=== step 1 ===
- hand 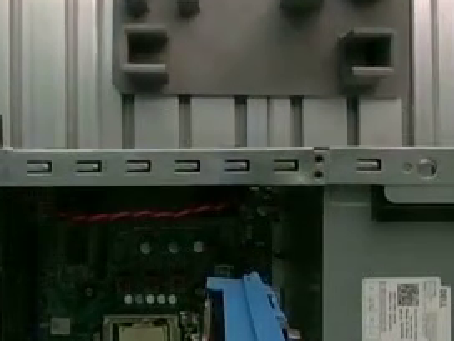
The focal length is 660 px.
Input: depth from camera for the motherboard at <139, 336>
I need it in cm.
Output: Roughly 44.4 centimeters
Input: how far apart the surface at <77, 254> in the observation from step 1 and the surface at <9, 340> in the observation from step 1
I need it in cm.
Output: Roughly 7.8 centimeters
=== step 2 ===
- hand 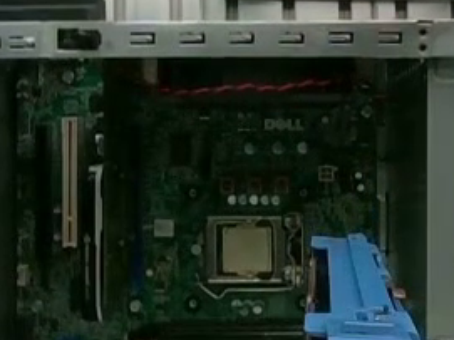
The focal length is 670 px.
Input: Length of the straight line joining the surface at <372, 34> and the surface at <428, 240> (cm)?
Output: Roughly 9.9 centimeters
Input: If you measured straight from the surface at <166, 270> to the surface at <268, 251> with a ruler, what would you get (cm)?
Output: Roughly 7.0 centimeters
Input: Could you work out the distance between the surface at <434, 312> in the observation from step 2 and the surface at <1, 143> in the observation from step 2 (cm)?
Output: Roughly 29.4 centimeters
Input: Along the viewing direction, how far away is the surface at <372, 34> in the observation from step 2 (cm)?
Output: Roughly 28.8 centimeters
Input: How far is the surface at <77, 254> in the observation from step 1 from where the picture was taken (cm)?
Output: Roughly 44.6 centimeters
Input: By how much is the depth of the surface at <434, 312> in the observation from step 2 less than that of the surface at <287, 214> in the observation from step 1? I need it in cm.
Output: 14.3 centimeters
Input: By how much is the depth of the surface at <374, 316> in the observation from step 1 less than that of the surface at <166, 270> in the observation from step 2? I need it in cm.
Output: 14.8 centimeters
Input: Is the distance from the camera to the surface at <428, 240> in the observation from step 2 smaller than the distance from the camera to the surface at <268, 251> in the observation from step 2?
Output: Yes
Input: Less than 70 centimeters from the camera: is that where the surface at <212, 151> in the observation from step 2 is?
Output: Yes
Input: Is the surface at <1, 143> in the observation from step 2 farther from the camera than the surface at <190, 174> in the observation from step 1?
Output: Yes
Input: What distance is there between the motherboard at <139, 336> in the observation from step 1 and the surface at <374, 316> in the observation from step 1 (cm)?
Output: Roughly 18.8 centimeters
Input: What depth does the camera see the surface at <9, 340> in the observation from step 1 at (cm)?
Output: Roughly 38.7 centimeters
